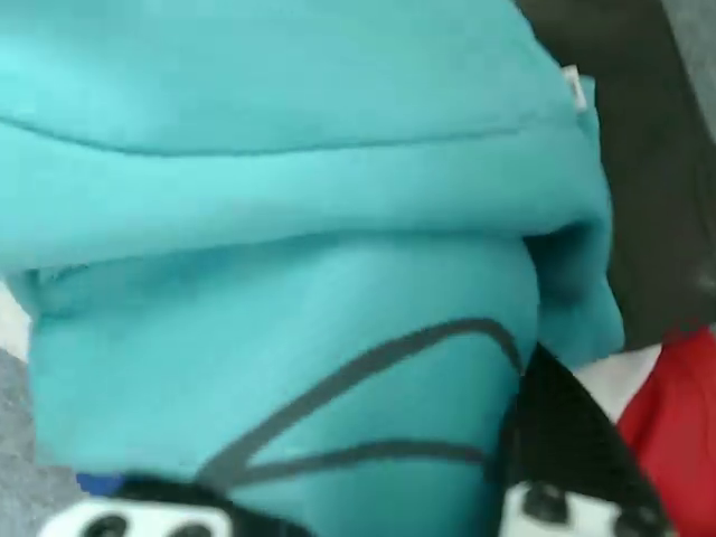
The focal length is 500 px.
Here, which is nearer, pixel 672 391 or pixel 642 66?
pixel 642 66

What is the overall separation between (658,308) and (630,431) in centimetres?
6.3

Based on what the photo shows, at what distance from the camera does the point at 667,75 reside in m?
0.183

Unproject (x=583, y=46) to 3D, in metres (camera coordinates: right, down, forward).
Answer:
(0.079, -0.078, 0.177)

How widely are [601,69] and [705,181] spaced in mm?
56

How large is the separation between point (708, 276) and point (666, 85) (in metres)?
0.070

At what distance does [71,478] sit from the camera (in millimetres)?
209

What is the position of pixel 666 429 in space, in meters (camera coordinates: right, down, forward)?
(0.127, 0.065, 0.207)

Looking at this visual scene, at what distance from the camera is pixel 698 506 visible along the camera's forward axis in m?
0.216

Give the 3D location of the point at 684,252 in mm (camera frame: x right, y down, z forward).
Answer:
(114, -6, 176)

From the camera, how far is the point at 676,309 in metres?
0.174

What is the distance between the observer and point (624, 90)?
176 millimetres

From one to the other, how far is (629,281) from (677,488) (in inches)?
4.22

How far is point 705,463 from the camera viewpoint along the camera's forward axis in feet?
0.697

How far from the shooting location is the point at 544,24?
0.178 meters

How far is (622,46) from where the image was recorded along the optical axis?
0.179 metres

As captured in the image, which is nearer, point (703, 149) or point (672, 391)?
point (703, 149)

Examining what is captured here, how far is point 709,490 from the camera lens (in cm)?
21.5

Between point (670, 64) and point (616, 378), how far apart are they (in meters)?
0.120
